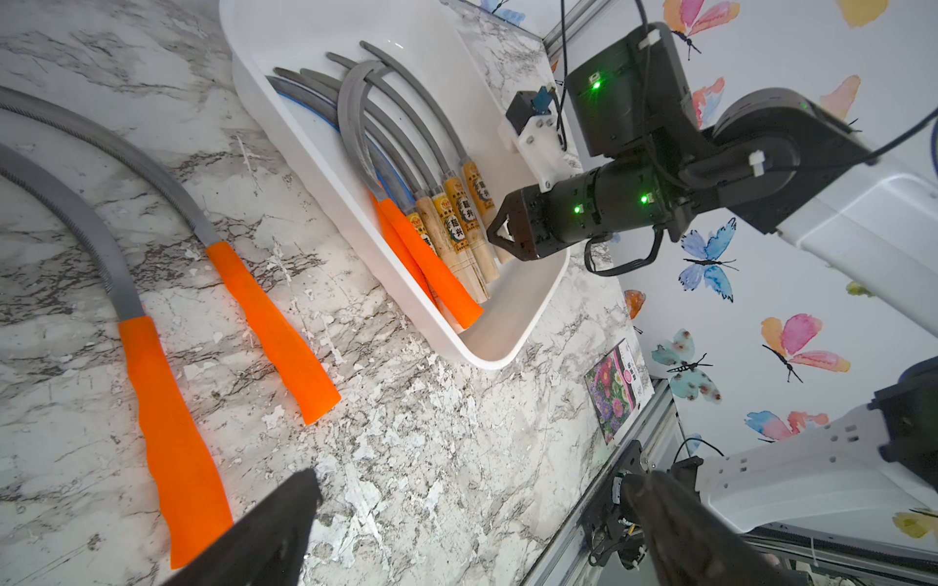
### To approach the orange handle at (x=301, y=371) from its side facing away from the gripper, should you come in from the right or left, in the camera's view? Return JSON.
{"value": "left"}

### To slide the orange handle toward the centre of the photo, which side of it should you push on, left or right? Return JSON.
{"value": "left"}

